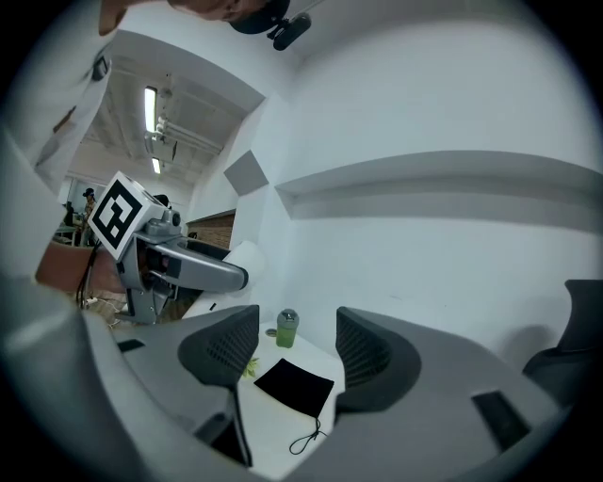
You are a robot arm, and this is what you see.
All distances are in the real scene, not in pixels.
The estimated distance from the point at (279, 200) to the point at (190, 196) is 199.5in.
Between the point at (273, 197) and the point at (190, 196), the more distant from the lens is the point at (190, 196).
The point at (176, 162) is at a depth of 111.5in.
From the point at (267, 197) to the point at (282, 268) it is 15.8in.
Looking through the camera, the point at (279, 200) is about 29.8in away.
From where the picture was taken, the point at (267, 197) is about 27.6in away.
